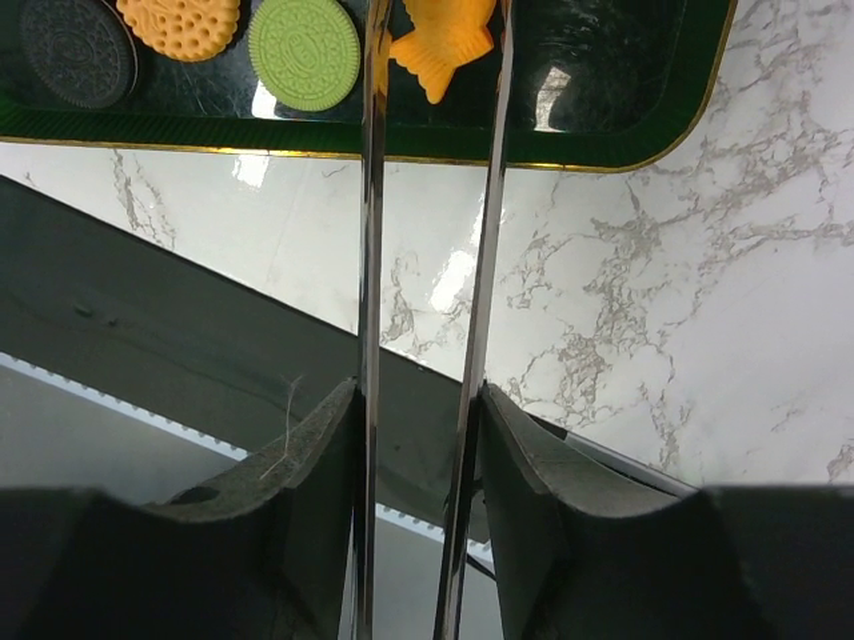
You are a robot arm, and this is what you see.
> With x counting up from the image's left edge, would assigning the orange shaped cookie seen at x=447, y=47's x to the green cookie seen at x=304, y=51 by mistake give an x that is too large or too small?
A: too large B: too small
A
> If the orange shaped cookie seen at x=447, y=47 were in the middle of the frame, which direction, left or right, would the camera turn to put the green cookie seen at x=304, y=51 there instead?
A: left B: right
A
